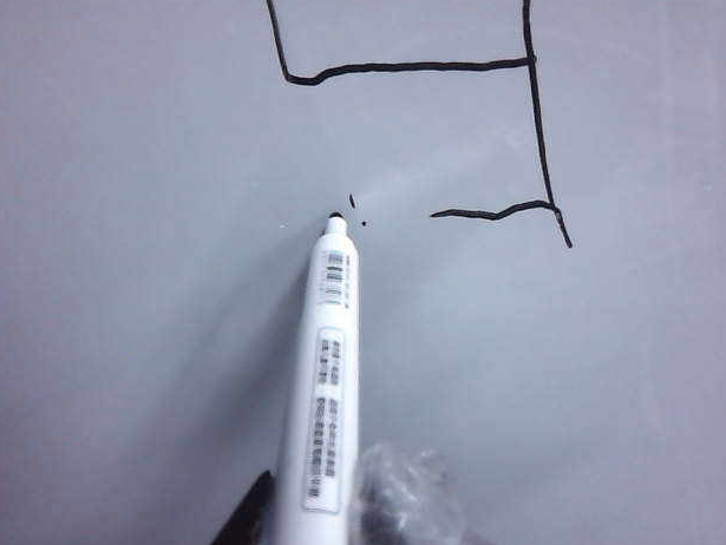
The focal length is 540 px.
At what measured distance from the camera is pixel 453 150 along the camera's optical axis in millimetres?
152

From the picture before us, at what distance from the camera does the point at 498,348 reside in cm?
17.6

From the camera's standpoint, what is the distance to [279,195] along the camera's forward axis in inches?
6.60

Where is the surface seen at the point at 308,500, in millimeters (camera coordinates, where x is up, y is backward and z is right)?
(-37, -88, -9)

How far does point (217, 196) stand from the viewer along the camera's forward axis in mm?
170

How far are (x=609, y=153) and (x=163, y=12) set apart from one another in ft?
0.421

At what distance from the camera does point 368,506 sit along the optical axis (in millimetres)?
89

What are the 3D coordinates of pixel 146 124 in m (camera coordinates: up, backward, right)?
(0.044, -0.162, -0.065)

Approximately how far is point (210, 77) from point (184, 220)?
45 mm

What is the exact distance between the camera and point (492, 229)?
0.529 feet

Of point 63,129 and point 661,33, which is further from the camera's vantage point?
point 63,129

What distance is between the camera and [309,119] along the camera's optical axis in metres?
0.158

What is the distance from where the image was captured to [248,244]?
0.573 feet

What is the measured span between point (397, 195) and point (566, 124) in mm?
50

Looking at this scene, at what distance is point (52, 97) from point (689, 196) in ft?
0.599

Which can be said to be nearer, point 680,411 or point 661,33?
point 661,33

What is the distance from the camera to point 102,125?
0.164m

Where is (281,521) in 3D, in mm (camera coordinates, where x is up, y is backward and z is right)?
(-39, -83, -13)

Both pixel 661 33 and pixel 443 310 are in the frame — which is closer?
pixel 661 33

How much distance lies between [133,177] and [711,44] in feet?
0.528

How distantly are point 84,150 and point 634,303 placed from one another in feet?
0.571
